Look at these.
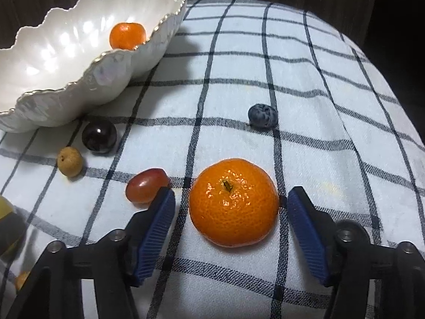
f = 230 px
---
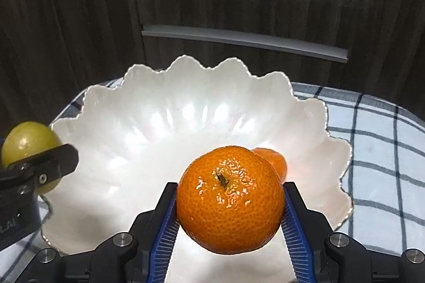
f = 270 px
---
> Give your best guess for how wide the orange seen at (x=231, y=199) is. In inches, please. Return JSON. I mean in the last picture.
{"answer_in": 1.6}
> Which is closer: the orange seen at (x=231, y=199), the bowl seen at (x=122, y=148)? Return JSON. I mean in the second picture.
{"answer": "orange"}
